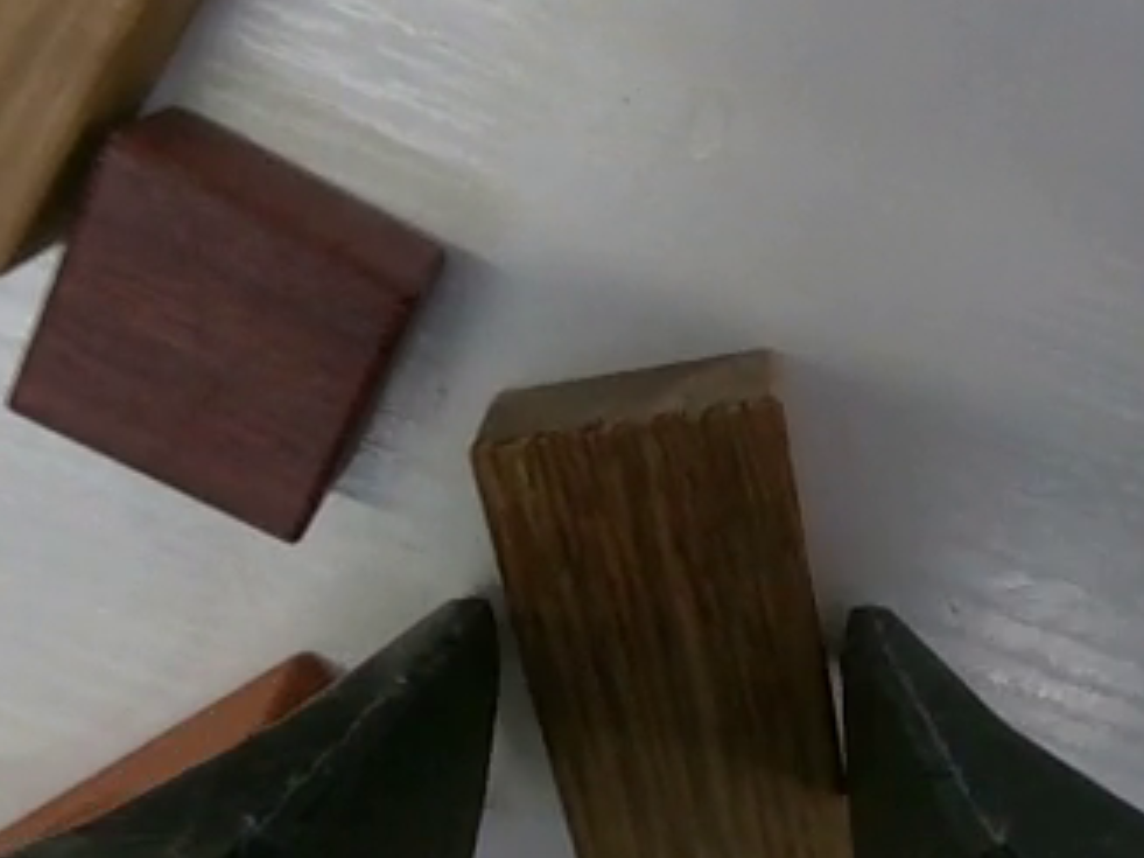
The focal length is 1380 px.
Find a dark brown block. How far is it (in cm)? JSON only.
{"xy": [232, 306], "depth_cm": 12.2}
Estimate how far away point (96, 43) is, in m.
0.114
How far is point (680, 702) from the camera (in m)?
0.137
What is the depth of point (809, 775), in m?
0.140
